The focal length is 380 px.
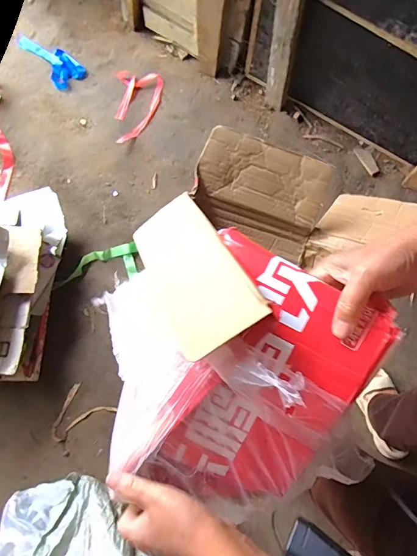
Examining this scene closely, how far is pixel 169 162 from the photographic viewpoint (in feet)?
4.157

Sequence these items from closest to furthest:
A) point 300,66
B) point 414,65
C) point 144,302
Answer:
point 144,302, point 414,65, point 300,66

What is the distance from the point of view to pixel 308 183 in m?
0.509

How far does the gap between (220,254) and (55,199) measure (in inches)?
35.59

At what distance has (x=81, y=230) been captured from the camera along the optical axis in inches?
47.36

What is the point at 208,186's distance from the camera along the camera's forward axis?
0.526 meters

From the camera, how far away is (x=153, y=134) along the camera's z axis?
128.3cm

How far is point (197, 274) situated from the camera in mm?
379

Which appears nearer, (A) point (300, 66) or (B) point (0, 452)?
(B) point (0, 452)

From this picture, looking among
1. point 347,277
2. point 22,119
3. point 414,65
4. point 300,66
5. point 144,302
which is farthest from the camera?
point 22,119

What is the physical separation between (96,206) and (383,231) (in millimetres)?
946

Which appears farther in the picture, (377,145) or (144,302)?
(377,145)

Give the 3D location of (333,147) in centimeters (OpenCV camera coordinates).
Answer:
(43.0, -44.7, 129.4)

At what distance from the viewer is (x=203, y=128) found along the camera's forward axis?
4.237 feet

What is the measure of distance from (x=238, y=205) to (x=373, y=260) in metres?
0.244

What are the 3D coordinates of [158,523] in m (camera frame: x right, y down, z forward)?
(-0.046, 0.225, 0.346)

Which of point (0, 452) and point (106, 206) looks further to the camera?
point (106, 206)

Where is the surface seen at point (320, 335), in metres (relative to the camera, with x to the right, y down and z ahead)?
(0.106, 0.054, 0.354)

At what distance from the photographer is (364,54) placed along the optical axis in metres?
1.011

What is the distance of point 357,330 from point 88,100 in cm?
131.9

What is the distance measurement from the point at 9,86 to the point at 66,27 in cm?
32.3

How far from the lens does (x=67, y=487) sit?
94.3cm

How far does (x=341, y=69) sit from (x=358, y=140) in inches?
10.58
